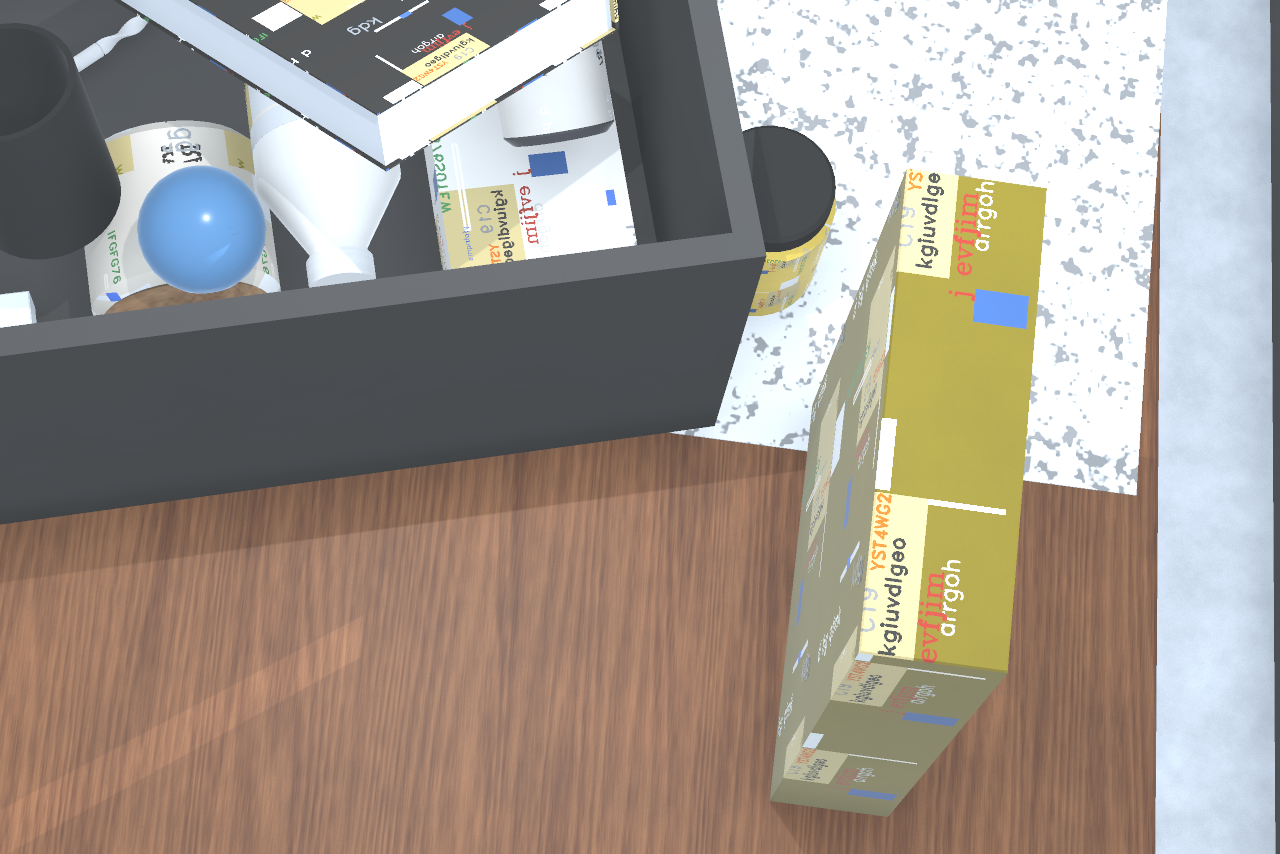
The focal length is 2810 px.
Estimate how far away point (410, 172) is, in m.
1.390
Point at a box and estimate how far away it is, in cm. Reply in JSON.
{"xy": [912, 497], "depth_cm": 105.6}
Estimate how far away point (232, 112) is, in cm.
139.4
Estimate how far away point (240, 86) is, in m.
1.398
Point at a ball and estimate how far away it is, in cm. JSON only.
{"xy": [201, 229], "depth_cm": 122.2}
